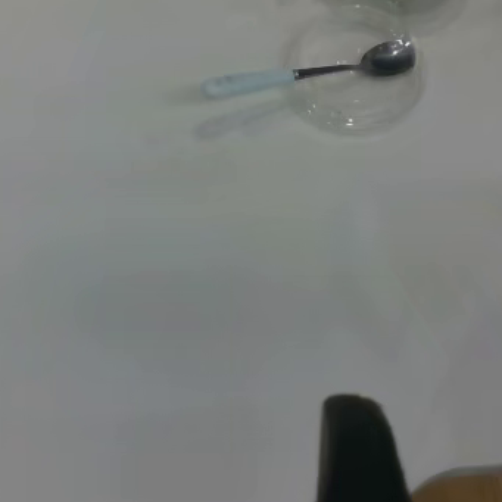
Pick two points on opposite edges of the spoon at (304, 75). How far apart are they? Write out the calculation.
Actual size: about 13.0 cm
Opposite edges: (207, 96), (415, 53)
Apparent size = sqrt((415 - 207)^2 + (96 - 53)^2) = 212 px
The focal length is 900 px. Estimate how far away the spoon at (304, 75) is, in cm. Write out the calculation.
Distance from the camera = focal length * actual size / apparent size = 900 * 13.0 / 212 = 55.2 cm
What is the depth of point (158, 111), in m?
0.549
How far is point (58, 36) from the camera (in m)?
0.573
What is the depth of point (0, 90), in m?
0.556
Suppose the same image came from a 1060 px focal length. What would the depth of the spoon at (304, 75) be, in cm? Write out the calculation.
Distance from the camera = focal length * actual size / apparent size = 1060 * 13.0 / 212 = 65.0 cm
